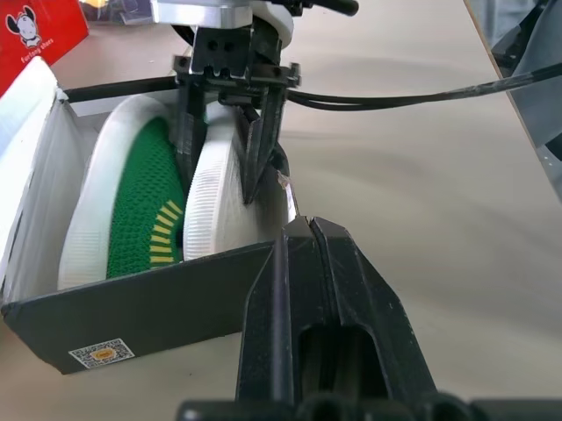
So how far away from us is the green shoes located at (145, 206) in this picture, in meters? 0.180 meters
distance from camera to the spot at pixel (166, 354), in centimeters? 18.3 centimeters
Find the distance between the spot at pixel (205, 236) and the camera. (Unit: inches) 6.6 inches
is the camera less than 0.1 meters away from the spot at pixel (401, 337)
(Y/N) Y
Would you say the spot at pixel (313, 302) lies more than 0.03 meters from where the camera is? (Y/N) Y
